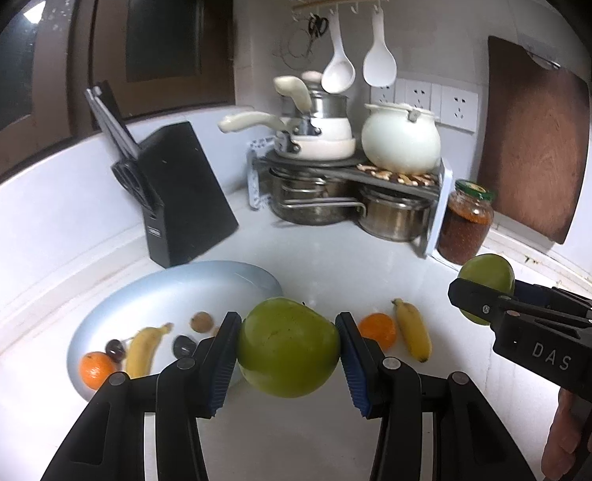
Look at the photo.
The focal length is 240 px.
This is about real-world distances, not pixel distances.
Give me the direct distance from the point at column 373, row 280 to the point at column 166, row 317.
About 304 mm, straight-line.
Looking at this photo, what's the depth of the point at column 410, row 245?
I'd estimate 443 mm.
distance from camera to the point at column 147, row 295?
Approximately 302 mm.
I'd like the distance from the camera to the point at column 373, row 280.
About 355 mm.
